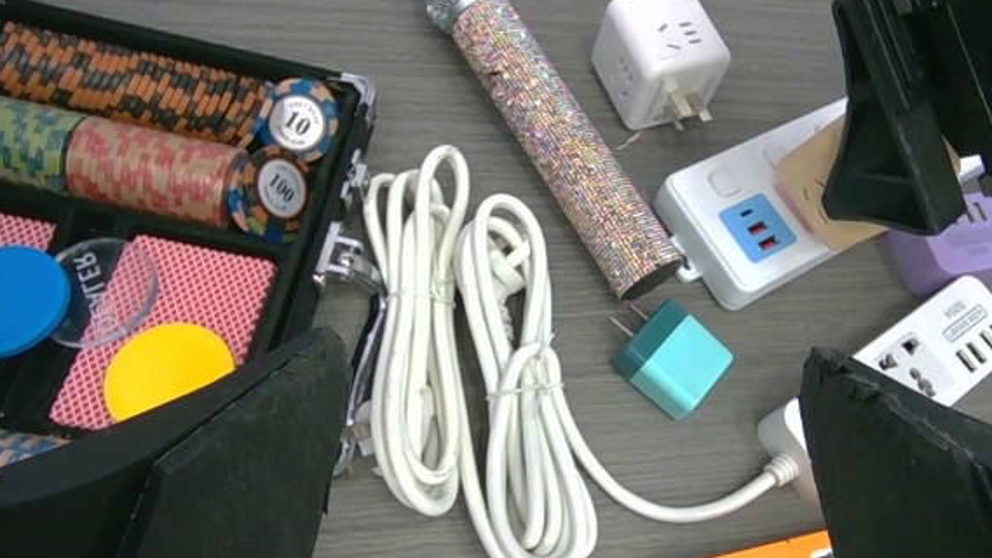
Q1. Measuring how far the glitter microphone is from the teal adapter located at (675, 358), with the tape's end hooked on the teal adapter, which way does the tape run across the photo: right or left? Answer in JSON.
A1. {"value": "left"}

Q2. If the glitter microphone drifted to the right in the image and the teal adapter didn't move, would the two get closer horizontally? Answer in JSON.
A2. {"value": "yes"}

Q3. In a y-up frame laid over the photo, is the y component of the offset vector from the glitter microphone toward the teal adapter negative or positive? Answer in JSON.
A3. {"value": "negative"}

